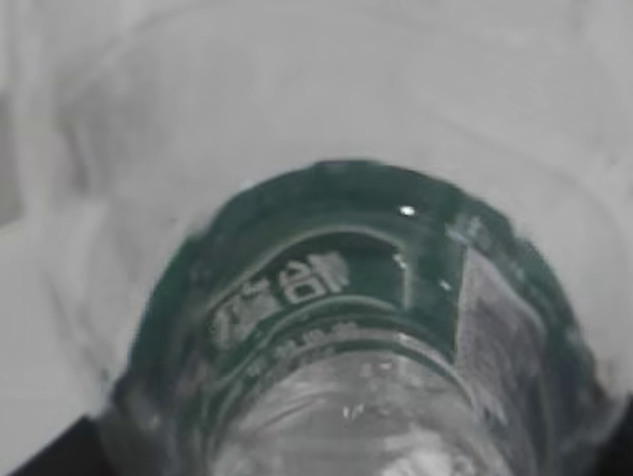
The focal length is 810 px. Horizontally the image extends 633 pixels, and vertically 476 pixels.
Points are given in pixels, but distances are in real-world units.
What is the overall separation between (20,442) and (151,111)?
5.40 inches

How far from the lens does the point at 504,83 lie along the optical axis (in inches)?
11.51

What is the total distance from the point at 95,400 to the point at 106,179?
8.9cm

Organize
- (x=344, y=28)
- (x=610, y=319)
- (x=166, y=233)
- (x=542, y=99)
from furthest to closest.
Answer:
(x=344, y=28) → (x=542, y=99) → (x=166, y=233) → (x=610, y=319)

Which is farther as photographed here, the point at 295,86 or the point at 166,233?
the point at 295,86

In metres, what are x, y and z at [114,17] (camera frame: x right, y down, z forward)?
(-0.086, -0.094, 0.352)

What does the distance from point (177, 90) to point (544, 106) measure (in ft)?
0.442

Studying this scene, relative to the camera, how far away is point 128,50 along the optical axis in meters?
0.330

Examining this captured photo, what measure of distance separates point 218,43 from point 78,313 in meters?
0.145

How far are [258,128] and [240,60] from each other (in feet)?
0.155

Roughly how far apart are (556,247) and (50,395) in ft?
0.461

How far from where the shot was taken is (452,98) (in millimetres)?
288

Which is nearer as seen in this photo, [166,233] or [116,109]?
[166,233]

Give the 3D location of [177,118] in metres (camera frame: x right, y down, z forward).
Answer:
(-0.050, -0.043, 0.294)

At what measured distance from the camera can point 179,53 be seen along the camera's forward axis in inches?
12.84

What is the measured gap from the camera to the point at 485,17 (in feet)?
1.077

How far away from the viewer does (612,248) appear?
227 millimetres

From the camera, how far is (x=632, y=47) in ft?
0.992

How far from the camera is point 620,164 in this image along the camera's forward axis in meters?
0.253

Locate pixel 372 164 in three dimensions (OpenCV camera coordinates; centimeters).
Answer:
(1.8, -2.4, 26.4)

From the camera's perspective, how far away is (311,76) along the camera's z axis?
0.307 m

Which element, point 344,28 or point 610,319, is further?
point 344,28

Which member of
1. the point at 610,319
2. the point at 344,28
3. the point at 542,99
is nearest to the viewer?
the point at 610,319
